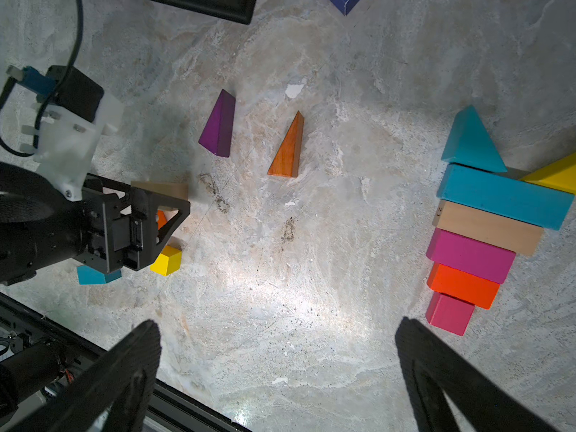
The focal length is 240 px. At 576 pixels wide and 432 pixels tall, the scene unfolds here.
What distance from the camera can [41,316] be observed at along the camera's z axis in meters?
0.368

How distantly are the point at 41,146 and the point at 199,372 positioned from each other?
284mm

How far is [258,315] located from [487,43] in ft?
1.092

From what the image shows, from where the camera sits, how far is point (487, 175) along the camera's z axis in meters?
0.218

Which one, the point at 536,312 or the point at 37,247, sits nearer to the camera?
the point at 37,247

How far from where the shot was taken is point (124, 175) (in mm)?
307

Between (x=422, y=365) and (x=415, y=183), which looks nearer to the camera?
(x=422, y=365)

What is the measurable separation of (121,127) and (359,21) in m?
0.299

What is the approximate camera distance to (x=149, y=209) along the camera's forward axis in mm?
224

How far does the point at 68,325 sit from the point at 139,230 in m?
0.277

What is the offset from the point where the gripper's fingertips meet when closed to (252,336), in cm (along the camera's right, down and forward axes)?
(-3.8, 8.4, 19.5)

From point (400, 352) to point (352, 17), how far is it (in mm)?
271

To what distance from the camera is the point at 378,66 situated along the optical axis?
9.41 inches

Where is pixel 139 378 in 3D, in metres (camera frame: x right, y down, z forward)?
(-0.053, 0.054, 0.083)

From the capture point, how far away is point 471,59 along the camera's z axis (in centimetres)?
22.5

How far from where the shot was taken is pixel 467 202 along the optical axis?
0.732 feet

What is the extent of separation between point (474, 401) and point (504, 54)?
0.272 m

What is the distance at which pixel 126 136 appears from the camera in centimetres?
30.1

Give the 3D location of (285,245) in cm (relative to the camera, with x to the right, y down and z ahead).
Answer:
(-0.4, 3.1, 27.3)

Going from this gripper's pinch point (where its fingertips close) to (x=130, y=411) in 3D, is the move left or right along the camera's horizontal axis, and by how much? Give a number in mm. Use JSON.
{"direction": "left", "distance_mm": 48}

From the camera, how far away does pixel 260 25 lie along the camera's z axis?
0.257 meters

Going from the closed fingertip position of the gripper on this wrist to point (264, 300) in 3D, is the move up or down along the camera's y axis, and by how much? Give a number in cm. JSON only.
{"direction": "down", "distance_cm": 4.2}

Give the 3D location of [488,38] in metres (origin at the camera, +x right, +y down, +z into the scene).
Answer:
(0.174, -0.145, 0.221)

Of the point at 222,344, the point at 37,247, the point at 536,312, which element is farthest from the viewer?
the point at 222,344

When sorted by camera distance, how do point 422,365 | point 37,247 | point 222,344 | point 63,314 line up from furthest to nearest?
1. point 63,314
2. point 222,344
3. point 37,247
4. point 422,365

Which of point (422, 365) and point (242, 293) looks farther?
point (242, 293)

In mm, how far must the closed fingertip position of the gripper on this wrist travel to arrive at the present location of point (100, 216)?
194
